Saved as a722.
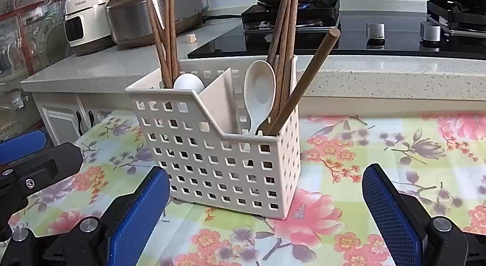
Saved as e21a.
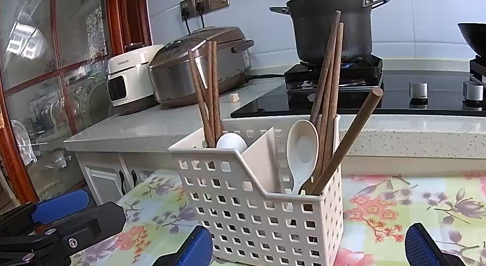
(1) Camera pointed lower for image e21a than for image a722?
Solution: no
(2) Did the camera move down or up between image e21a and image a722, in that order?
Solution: down
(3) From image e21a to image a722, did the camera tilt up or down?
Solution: down
